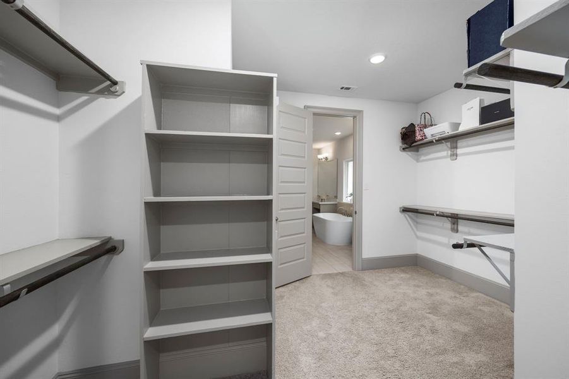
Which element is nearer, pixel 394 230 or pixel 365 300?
pixel 365 300

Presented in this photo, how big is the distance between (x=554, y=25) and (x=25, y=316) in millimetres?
2205

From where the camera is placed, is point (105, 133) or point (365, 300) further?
point (365, 300)

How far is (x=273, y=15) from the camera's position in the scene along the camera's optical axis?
5.74 ft

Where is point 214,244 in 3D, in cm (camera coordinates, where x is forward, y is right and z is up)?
(153, -48, -37)

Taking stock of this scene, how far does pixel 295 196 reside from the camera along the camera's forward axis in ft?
9.64

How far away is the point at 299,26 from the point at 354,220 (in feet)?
8.63

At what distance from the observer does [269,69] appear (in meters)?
2.61

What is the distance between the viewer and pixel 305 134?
3.05m

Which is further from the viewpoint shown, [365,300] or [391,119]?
[391,119]

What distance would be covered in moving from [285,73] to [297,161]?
3.48 feet

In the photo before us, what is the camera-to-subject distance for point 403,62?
8.03 feet

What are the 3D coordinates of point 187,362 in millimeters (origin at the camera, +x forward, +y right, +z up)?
(1483, -638, -1145)

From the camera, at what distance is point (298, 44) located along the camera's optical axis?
6.98ft

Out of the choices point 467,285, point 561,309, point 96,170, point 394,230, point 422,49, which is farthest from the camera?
point 394,230

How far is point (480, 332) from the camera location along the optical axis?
1939 millimetres

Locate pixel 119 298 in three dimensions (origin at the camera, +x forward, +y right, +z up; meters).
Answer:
(1.41, -1.04, -0.68)

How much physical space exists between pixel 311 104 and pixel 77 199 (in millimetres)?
2850

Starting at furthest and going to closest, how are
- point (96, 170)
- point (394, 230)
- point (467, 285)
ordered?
point (394, 230) → point (467, 285) → point (96, 170)

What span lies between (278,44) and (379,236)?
2.95 meters

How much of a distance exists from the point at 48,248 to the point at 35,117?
68 cm

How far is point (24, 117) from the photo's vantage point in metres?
1.11

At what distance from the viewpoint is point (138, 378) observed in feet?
4.73
